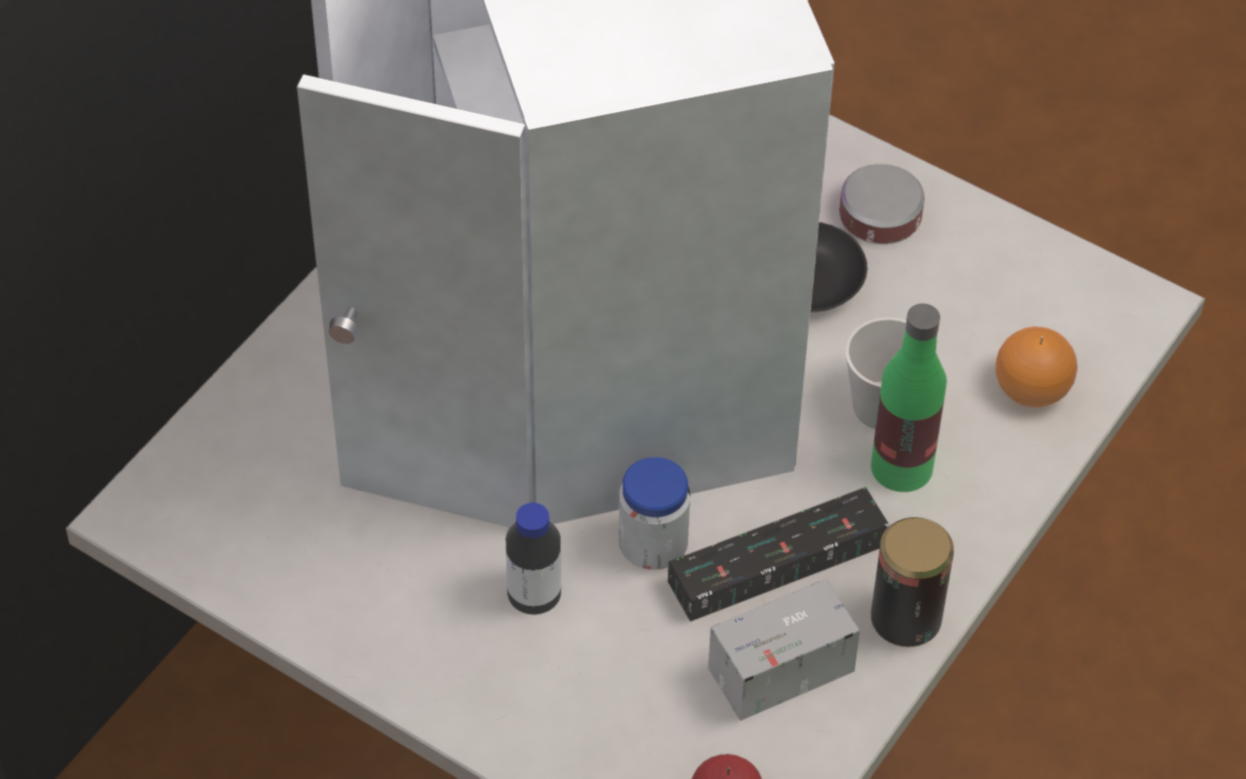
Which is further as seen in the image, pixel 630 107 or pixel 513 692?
pixel 513 692

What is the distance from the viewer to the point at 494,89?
9.196ft

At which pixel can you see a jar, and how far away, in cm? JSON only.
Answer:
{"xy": [654, 513], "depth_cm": 274.7}

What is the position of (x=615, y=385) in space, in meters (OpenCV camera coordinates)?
(-0.007, -0.004, 2.706)

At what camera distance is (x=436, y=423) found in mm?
2746

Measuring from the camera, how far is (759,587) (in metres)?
2.795

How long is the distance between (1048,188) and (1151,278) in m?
1.064

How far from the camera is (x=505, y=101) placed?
279.4 cm

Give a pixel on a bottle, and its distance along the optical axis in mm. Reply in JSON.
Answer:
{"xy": [910, 406], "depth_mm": 2772}

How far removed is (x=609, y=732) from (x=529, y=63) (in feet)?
2.081

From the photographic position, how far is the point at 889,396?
2780 millimetres

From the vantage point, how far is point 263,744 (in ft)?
11.660

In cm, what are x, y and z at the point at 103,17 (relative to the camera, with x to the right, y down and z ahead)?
(-49.1, -35.2, 285.7)

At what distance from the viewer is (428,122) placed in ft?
7.942

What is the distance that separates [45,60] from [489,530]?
60.2cm

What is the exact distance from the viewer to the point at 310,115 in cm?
245.7

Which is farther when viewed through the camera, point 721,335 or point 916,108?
point 916,108

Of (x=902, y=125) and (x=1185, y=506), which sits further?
(x=902, y=125)

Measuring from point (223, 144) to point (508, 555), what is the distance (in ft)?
2.205
